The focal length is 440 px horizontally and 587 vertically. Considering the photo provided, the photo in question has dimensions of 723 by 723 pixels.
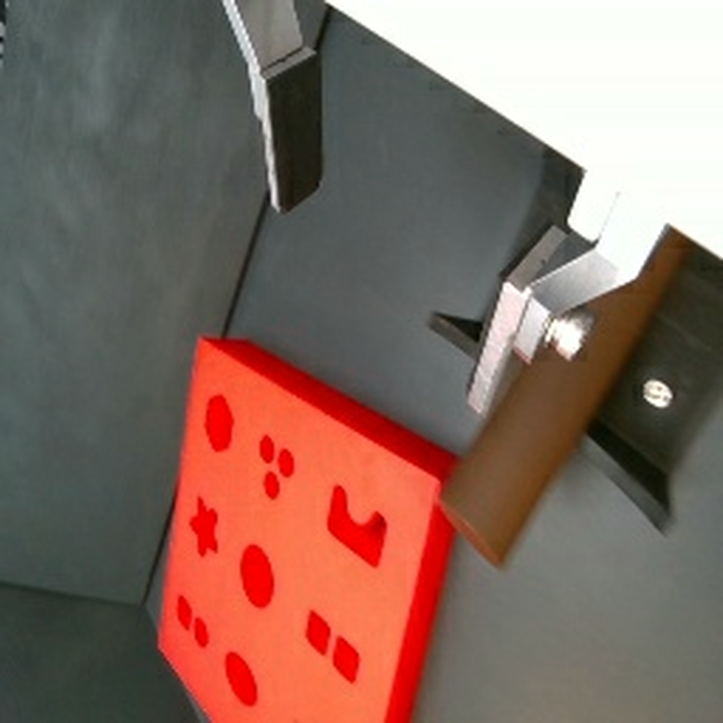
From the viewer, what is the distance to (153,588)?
0.51m

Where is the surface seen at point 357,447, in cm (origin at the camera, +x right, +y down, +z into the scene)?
(0.3, 3.9, 28.1)

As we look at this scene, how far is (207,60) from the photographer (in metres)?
0.35

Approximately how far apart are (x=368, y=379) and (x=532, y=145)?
161 mm

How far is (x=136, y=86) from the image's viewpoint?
0.34 m

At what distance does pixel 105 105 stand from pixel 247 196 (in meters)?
0.12

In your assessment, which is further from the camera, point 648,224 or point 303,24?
point 303,24

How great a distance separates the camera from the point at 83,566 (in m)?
0.48

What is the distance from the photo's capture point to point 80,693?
17.29 inches

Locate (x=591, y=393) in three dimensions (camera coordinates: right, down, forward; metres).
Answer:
(0.102, 0.009, 0.187)

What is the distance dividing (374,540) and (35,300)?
1.097 feet

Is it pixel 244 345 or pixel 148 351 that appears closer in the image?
pixel 244 345

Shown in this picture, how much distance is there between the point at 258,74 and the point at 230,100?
0.27 metres

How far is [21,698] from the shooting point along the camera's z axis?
420 millimetres

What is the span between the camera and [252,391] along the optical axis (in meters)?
0.34

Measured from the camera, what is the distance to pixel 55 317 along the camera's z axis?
394 millimetres

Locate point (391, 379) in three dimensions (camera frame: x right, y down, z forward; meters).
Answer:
(0.028, 0.008, 0.324)

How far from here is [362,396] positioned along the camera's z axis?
13.31 inches

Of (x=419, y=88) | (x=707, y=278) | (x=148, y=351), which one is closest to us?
(x=707, y=278)

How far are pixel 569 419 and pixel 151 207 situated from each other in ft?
1.14

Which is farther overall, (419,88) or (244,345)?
(244,345)

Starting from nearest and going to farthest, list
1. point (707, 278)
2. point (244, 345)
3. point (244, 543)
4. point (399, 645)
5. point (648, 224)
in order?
point (648, 224), point (707, 278), point (399, 645), point (244, 543), point (244, 345)

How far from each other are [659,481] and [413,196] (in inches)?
7.74
